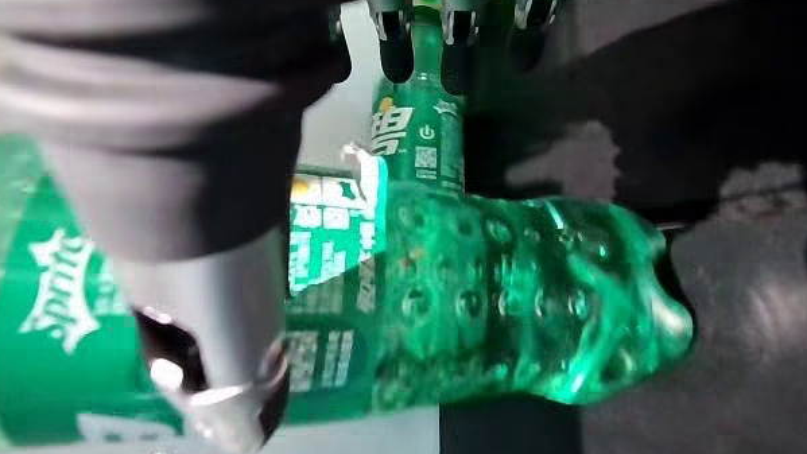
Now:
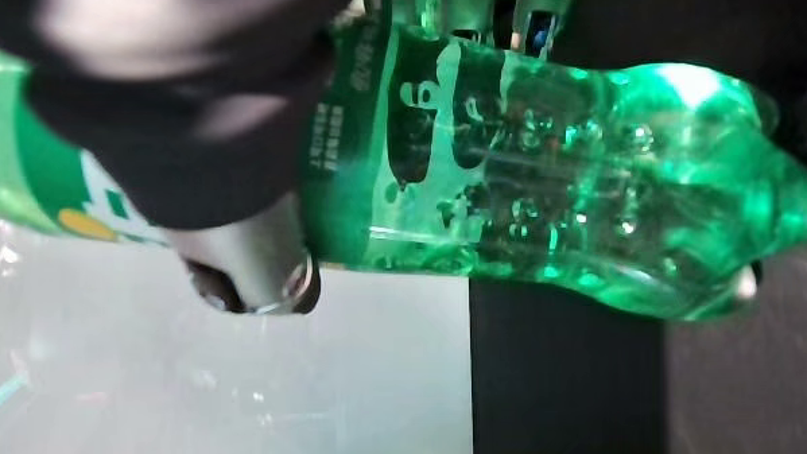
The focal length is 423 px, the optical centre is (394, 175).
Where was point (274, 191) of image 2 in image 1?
on the gripper
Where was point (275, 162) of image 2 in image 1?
on the gripper
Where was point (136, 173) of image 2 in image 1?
on the gripper
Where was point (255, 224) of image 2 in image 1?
on the gripper
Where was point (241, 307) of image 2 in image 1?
on the gripper
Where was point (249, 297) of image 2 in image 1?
on the gripper
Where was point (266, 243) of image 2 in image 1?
on the gripper
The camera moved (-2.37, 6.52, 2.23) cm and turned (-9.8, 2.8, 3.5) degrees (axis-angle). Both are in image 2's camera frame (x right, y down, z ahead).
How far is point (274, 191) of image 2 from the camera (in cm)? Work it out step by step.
Same point in image 1: it moves with the camera, so can't triangulate
Estimated depth ≈ 6.8 cm
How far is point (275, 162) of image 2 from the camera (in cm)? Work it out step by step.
Same point in image 1: it moves with the camera, so can't triangulate
Estimated depth ≈ 6.3 cm
